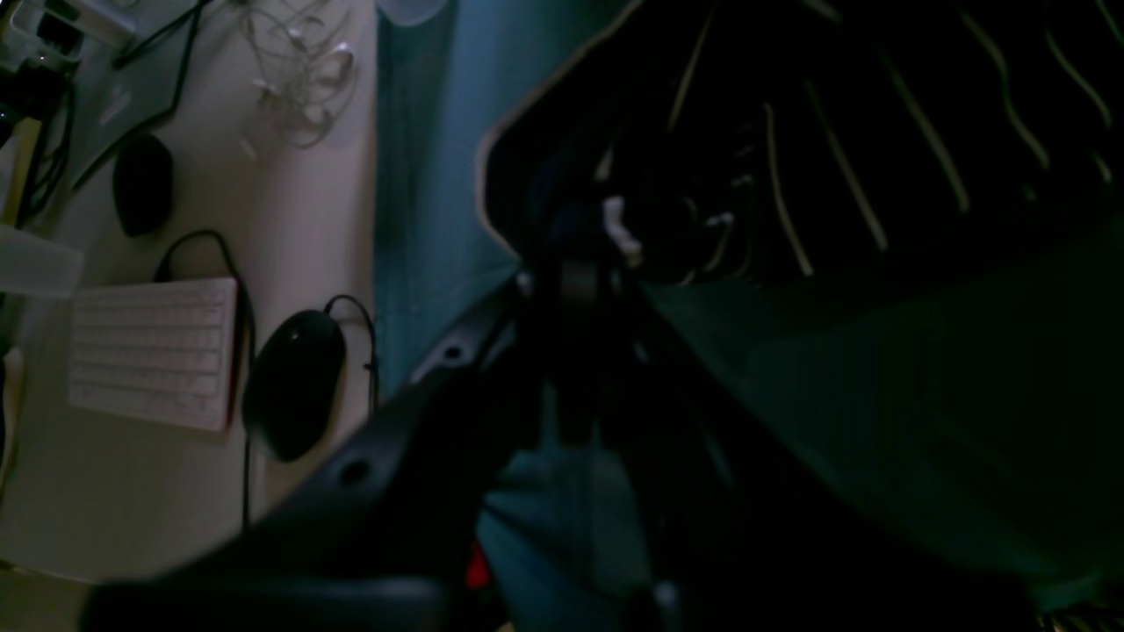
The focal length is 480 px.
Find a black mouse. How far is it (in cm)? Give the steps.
Pixel: (294, 371)
Edge pixels: (274, 457), (309, 311)
Span in pixels = sqrt((309 - 274)**2 + (457 - 311)**2) = 150 px
Real span ~ 10.4 cm
Depth = focal length * real span / span in pixels = 480 * 10.4 / 150 = 33.3 cm
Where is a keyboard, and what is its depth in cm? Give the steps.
Pixel: (154, 330)
Edge pixels: (147, 419), (156, 284)
Span in pixels = sqrt((156 - 147)**2 + (419 - 284)**2) = 135 px
Real span ~ 12.5 cm
Depth = focal length * real span / span in pixels = 480 * 12.5 / 135 = 44.4 cm
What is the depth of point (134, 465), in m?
0.440
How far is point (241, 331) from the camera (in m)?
0.397
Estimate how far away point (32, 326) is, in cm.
61.0
